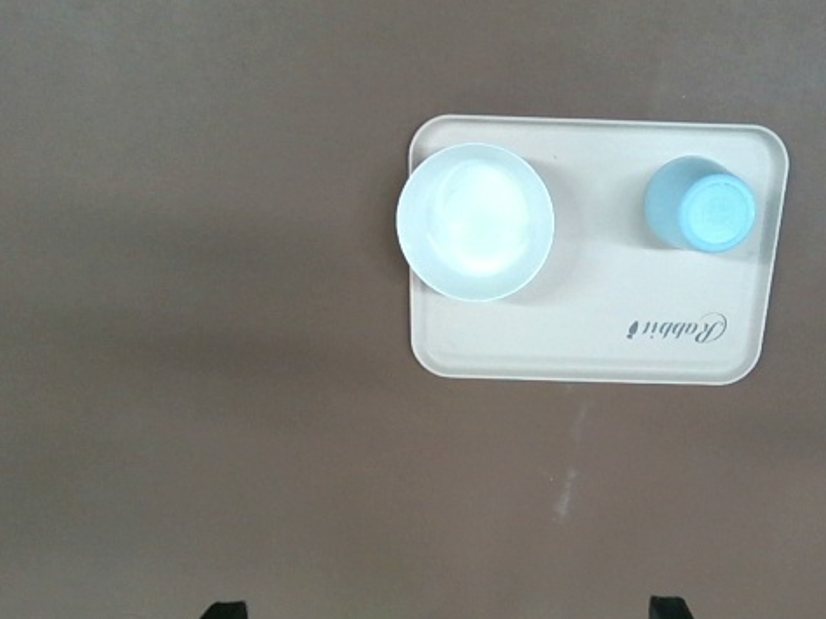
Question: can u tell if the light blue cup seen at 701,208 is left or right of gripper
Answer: right

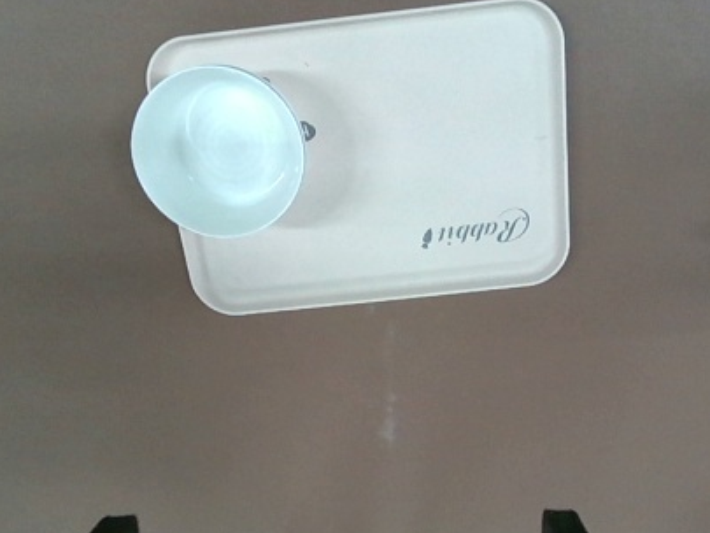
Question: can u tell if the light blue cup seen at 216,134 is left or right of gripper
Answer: left

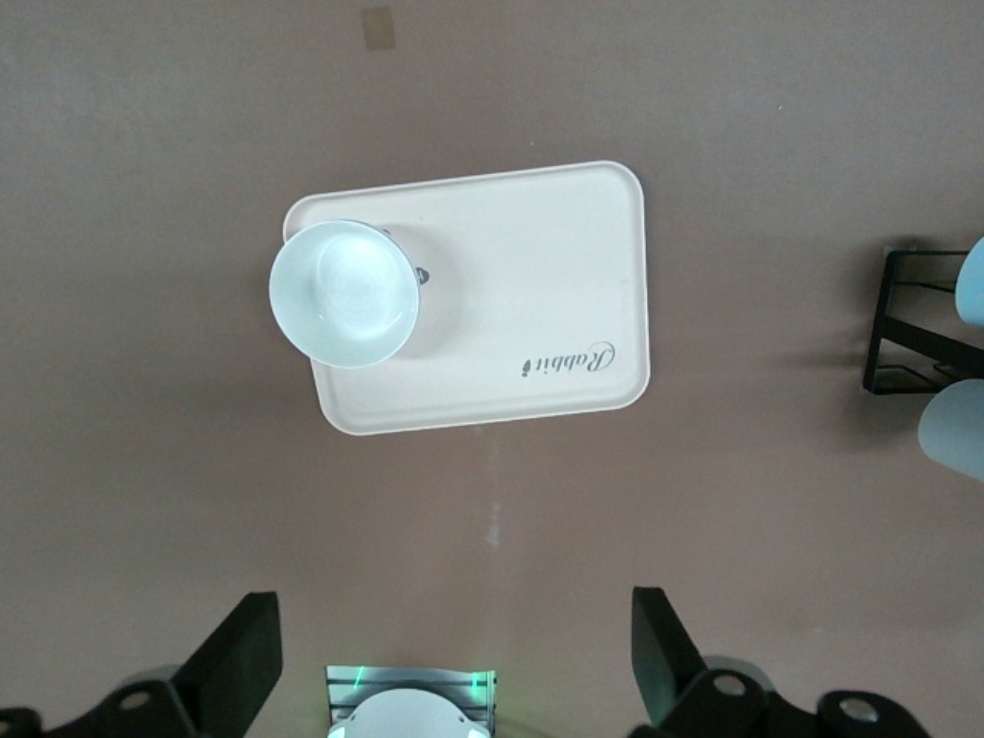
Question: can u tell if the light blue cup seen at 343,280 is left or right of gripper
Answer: left

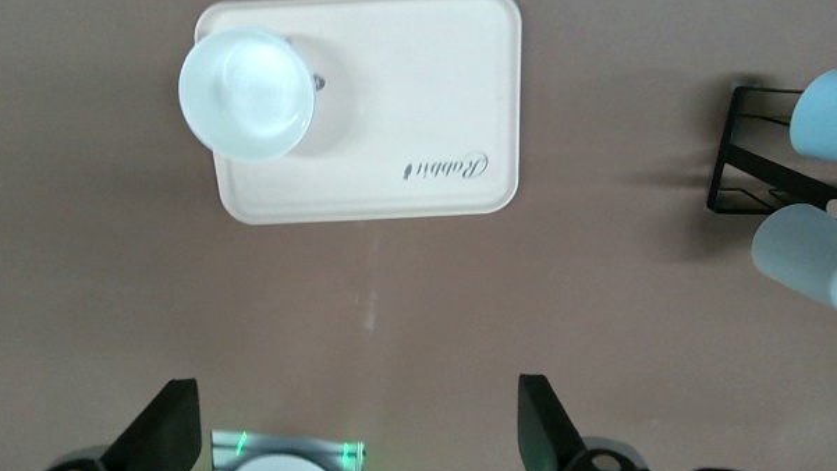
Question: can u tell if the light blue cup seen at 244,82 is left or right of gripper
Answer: left

